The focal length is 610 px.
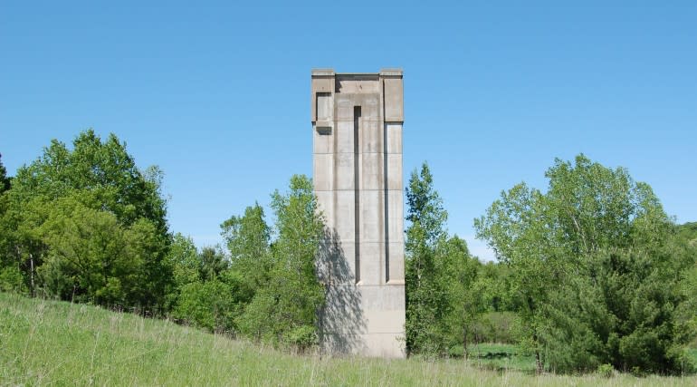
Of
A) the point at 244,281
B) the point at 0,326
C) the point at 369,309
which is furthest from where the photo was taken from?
the point at 244,281

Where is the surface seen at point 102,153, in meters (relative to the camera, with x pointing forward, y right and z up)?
(39.94, -16.18, 2.62)

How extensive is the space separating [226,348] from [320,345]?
1284 cm

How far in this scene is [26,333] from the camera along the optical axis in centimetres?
1112

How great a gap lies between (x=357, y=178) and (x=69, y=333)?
16.4 meters

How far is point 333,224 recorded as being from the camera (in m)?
26.5

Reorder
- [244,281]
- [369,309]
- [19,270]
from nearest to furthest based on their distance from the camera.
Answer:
[369,309] → [19,270] → [244,281]

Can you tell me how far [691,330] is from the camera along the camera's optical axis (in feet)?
72.2

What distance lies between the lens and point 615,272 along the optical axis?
2242cm

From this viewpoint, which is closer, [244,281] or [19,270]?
[19,270]

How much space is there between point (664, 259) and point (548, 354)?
40.6 ft

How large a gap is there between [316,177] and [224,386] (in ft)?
59.7

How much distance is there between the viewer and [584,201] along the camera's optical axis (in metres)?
35.1

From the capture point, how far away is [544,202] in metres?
35.6

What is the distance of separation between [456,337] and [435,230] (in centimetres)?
1149

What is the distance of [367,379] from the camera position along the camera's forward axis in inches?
429

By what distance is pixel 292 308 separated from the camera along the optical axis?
25891mm

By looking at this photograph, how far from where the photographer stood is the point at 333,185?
26.6 meters

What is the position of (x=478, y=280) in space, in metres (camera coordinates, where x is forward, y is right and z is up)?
(51.78, 11.09, -7.42)

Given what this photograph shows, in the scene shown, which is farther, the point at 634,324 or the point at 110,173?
the point at 110,173

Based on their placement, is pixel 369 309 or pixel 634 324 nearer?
pixel 634 324

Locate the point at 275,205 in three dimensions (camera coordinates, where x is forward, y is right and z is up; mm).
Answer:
(35188, -4226, -682)

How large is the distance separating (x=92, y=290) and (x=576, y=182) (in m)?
27.8
